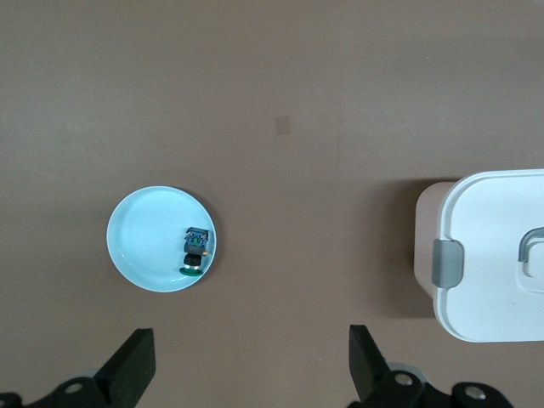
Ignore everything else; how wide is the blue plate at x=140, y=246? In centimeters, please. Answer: 18.6
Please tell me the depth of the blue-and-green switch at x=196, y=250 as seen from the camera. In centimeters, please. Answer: 54.7
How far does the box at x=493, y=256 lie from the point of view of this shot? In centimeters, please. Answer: 42.8
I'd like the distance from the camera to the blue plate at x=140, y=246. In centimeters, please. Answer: 57.4
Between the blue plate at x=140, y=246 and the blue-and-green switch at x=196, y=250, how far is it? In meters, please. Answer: 0.108
